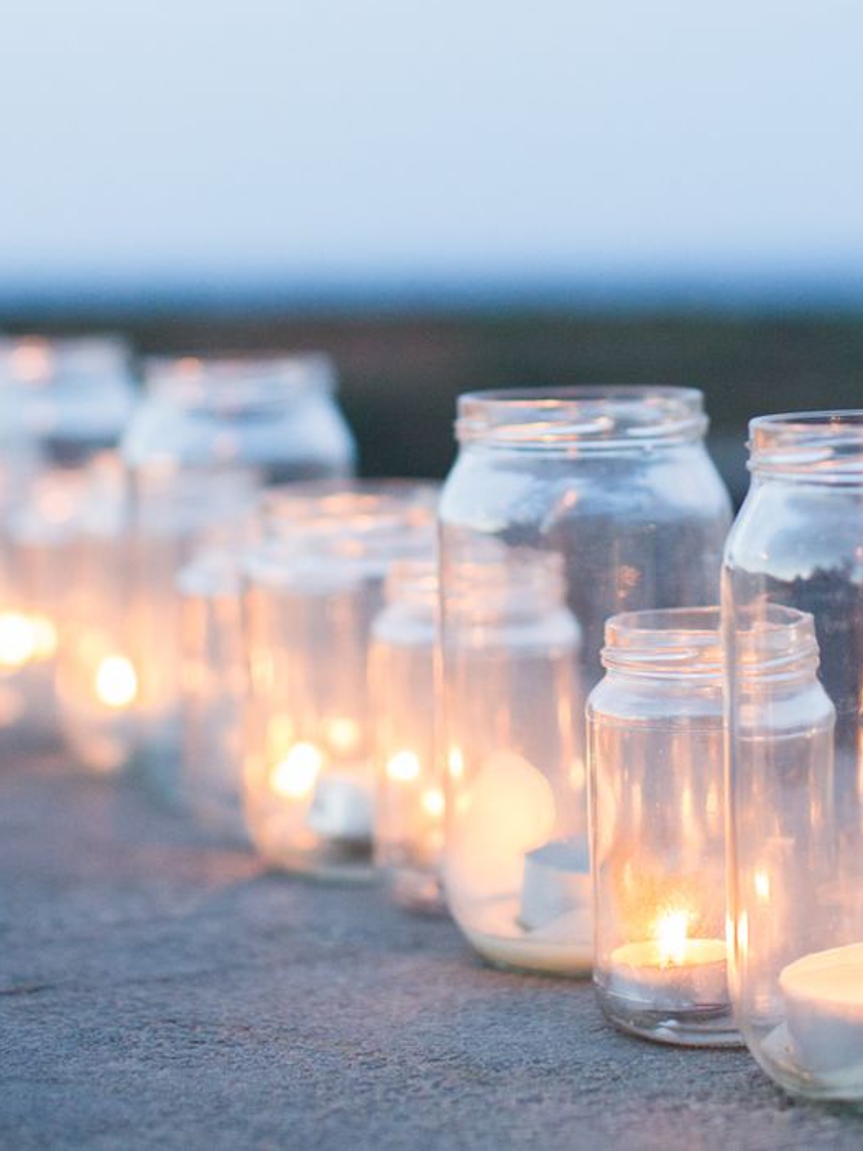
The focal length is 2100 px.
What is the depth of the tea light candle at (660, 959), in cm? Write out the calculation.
Opposite edges: (608, 959), (726, 959)
Physical span ~ 11.2 cm
Span in pixels = 726 - 608 = 118 px
Depth = focal length * physical span / span in pixels = 2100 * 11.2 / 118 = 199.3 cm
